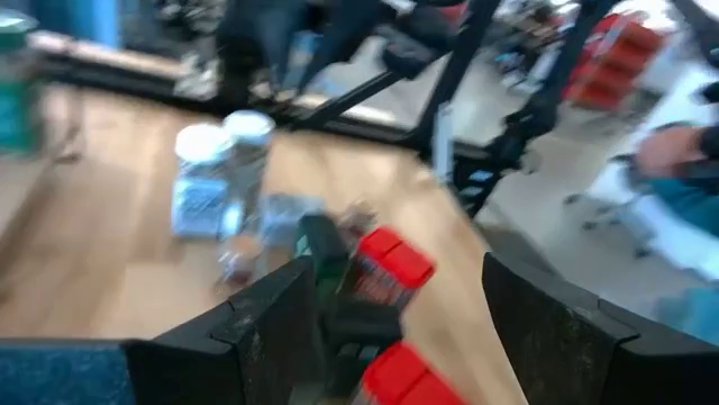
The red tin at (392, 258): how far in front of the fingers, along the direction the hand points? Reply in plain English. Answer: Looking down the gripper's axis, the fingertips are behind the red tin at (392, 258) by 187 millimetres.
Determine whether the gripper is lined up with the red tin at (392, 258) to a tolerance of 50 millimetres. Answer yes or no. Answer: no
